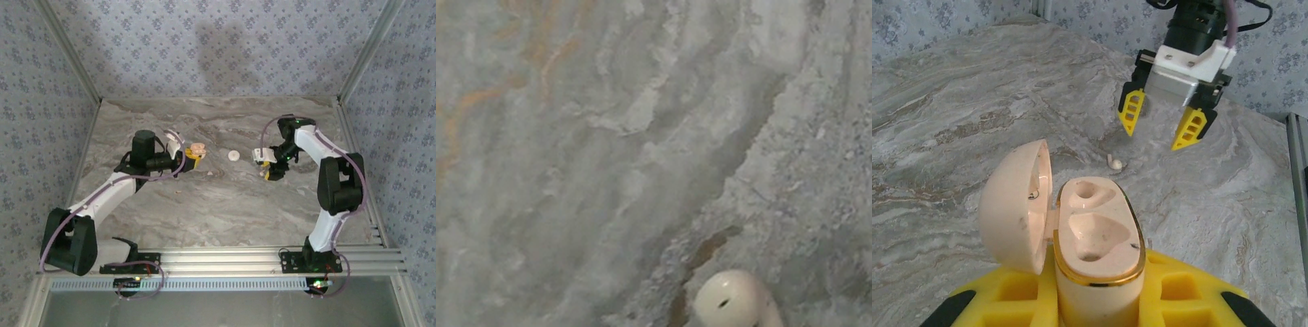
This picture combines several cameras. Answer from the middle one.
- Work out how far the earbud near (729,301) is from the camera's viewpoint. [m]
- Somewhere near 0.156 metres.
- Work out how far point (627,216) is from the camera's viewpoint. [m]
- Somewhere near 0.167 metres.
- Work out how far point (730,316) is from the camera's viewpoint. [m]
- Somewhere near 0.157 metres.
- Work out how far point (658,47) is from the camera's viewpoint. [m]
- Somewhere near 0.166 metres.
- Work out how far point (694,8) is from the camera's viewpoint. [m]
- Somewhere near 0.166 metres.
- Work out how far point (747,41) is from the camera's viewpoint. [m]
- Somewhere near 0.167 metres.
